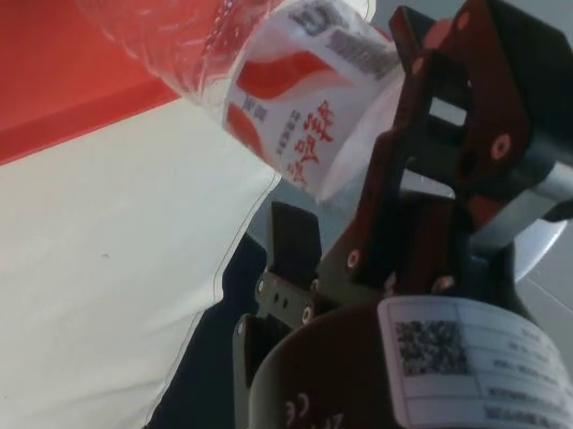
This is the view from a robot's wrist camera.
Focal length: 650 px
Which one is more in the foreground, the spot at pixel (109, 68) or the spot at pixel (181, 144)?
spot at pixel (109, 68)

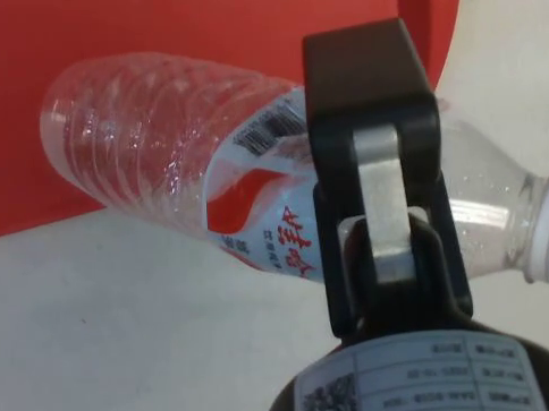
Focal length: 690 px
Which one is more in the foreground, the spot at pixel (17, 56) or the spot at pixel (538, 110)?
spot at pixel (17, 56)

